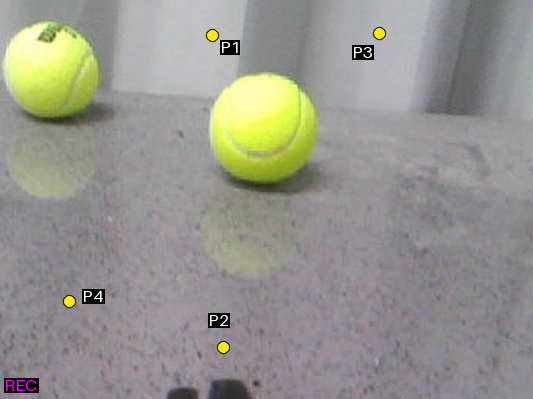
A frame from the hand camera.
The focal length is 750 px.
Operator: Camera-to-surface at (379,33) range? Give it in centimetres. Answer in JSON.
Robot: {"value_cm": 67.3}
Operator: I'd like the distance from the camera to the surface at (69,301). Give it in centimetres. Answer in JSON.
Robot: {"value_cm": 31.7}
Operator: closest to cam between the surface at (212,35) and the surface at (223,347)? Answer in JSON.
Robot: {"value": "surface at (223,347)"}
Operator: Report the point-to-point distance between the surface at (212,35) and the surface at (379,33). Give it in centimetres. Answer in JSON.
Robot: {"value_cm": 14.5}
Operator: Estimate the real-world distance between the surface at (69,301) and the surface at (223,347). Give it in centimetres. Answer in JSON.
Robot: {"value_cm": 7.1}
